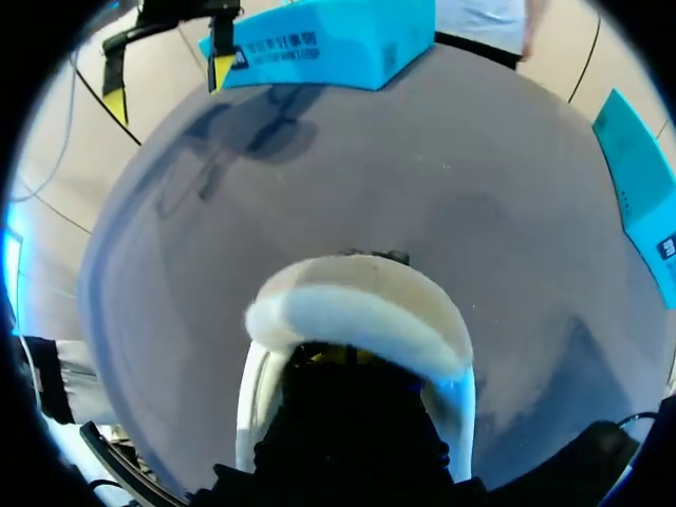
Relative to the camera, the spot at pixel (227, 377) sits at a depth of 140 mm.
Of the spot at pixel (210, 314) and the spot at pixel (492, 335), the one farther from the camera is the spot at pixel (210, 314).
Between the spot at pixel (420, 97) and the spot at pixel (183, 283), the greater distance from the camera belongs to the spot at pixel (420, 97).
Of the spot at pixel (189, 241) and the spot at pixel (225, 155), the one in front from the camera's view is the spot at pixel (189, 241).
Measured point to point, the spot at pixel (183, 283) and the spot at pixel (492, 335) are 269 mm apart.
